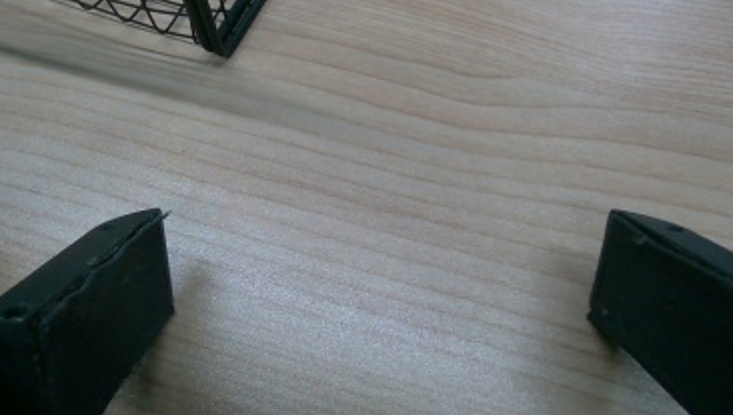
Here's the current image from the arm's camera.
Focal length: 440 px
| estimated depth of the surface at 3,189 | 105 mm. |
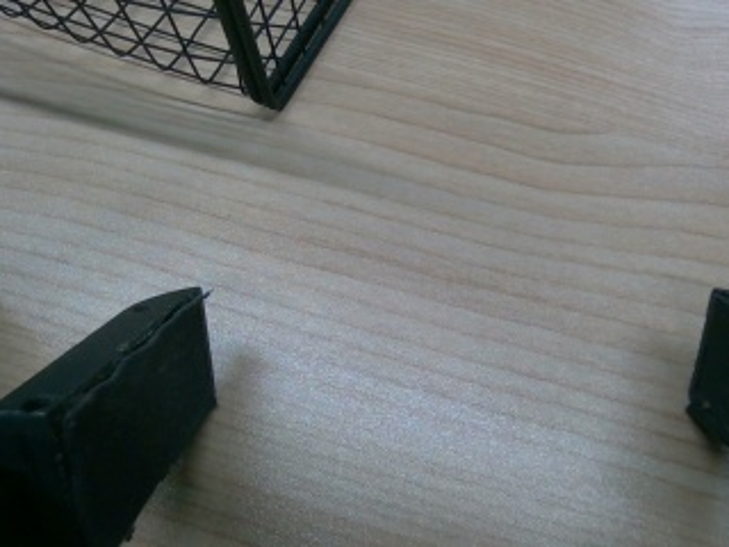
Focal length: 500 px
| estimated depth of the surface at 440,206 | 115 mm. |
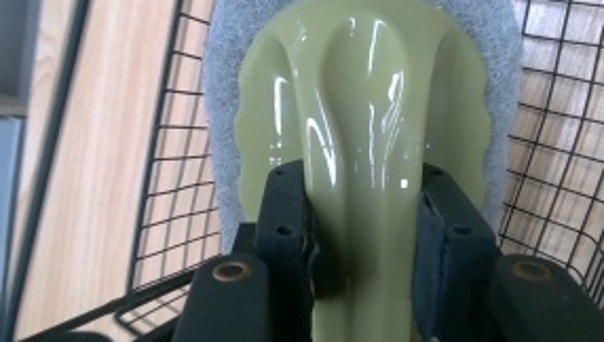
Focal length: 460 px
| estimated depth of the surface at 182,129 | 259 mm. |
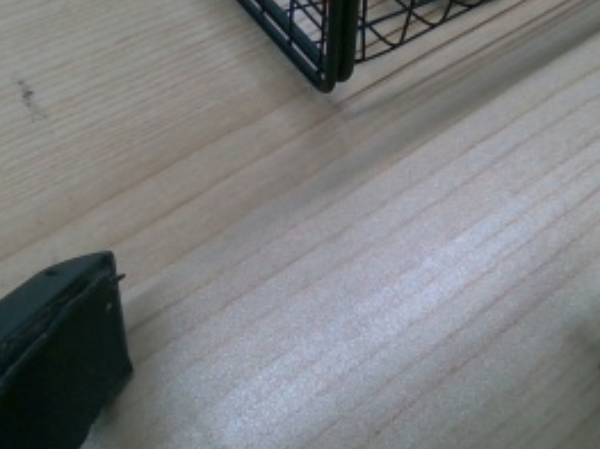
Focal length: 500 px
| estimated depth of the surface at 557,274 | 103 mm. |
